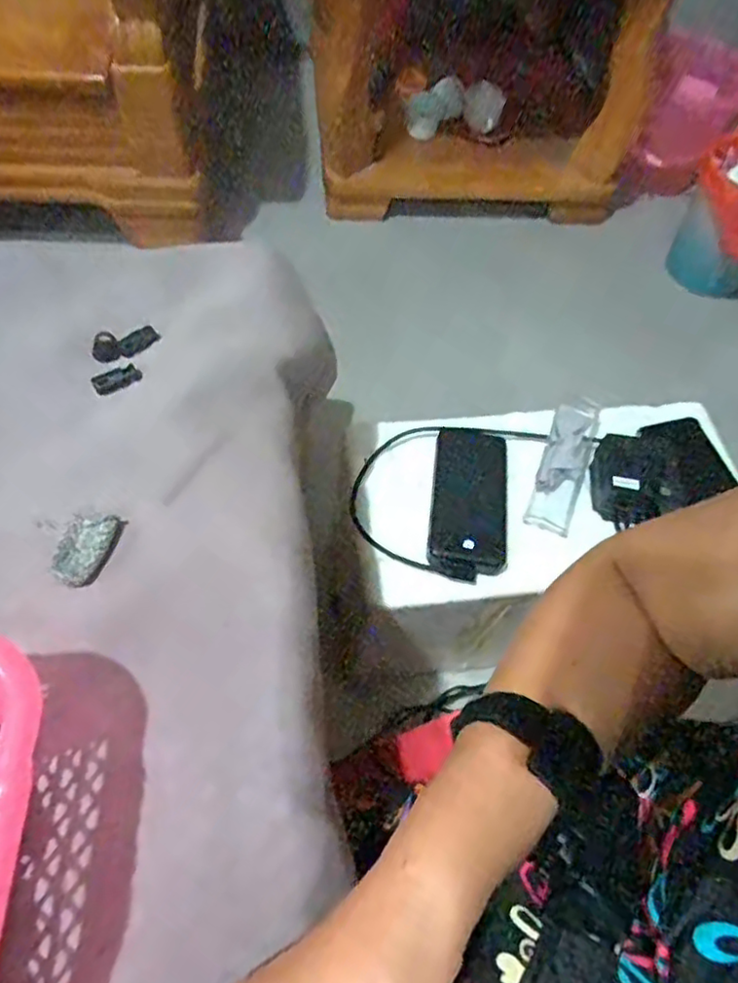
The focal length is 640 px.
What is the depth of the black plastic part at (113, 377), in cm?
40.2
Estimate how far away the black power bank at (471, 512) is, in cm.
64.7
